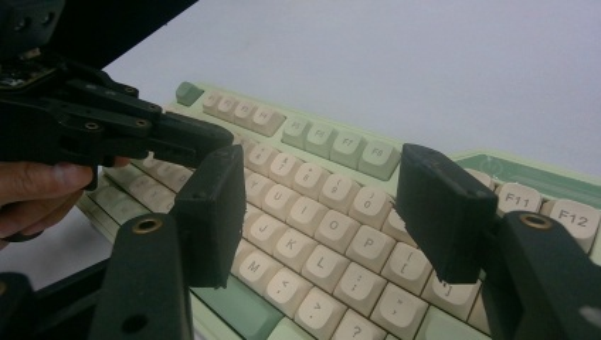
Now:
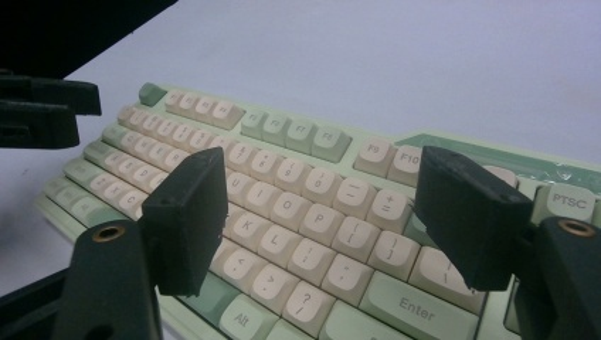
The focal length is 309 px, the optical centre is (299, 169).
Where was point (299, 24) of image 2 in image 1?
[339, 21]
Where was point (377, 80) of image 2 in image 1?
[425, 85]
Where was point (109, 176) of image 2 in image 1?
[148, 179]
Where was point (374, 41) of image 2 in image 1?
[421, 42]
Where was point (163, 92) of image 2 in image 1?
[200, 92]
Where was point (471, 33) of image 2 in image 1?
[532, 35]
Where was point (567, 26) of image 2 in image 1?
out of view
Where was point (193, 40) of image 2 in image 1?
[228, 35]
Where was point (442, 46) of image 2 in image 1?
[498, 49]
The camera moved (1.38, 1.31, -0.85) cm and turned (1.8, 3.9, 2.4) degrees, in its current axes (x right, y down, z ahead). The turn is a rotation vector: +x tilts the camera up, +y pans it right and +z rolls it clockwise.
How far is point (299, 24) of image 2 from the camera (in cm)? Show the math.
In image 1: (339, 21)
Lens distortion: small
Without the rotation = (339, 21) rotated by (-1.8, -3.9, -2.4) degrees = (311, 32)
Shift in x = 311 − 299 = 12 px
Pixels from centre = 311 − 299 = 12 px
Depth = (focal length × move right − pixels from centre × move ahead) / shift = (309 × 1.38 − 12 × (-0.85)) / 12 = (426.42 − (-10.2)) / 12 = 436.62 / 12 = 36.4 cm
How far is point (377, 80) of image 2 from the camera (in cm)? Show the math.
In image 1: (425, 85)
Lens distortion: small
Without the rotation = (425, 85) rotated by (-1.8, -3.9, -2.4) degrees = (397, 93)
Shift in x = 397 − 377 = 20 px
Pixels from centre = 397 − 299 = 98 px
Depth = (focal length × move right − pixels from centre × move ahead) / shift = (309 × 1.38 − 98 × (-0.85)) / 20 = (426.42 − (-83.3)) / 20 = 509.72 / 20 = 25.5 cm
